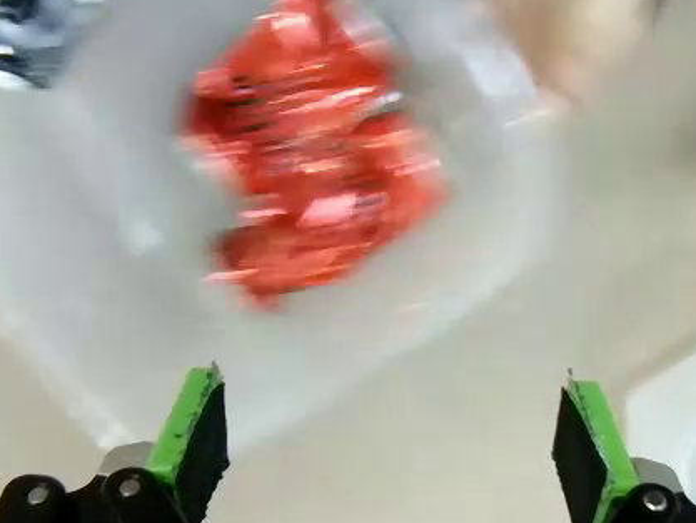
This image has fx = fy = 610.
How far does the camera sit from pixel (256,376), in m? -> around 0.388m
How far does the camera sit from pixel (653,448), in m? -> around 0.456m
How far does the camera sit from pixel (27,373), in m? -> around 0.359m
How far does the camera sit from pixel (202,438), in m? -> around 0.121m
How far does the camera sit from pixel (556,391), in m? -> around 0.435m
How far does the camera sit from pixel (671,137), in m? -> around 0.417m
